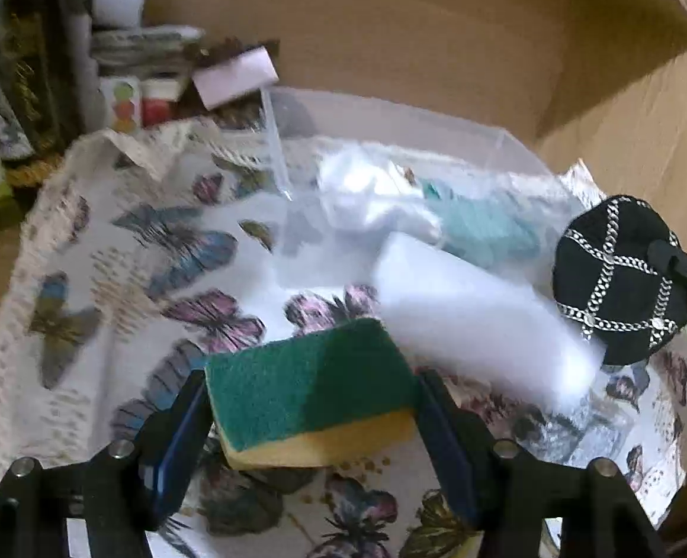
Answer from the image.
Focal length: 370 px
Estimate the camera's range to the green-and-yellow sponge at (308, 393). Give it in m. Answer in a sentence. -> The distance from the camera to the green-and-yellow sponge at (308, 393) is 0.102 metres.
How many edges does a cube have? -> Twelve edges
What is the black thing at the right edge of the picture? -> It is a rounded black item decorated with crossing silver chains.
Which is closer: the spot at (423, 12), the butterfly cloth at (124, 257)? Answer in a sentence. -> Between the spot at (423, 12) and the butterfly cloth at (124, 257), the one more in the foreground is the butterfly cloth at (124, 257).
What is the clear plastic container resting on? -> It is resting on a white cloth with a butterfly print.
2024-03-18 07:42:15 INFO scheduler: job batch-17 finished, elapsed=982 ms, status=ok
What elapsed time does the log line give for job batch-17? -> The elapsed time for job batch-17 was 982 ms.
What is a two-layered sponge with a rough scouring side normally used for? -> It is normally used for scrubbing and washing dishes or surfaces.
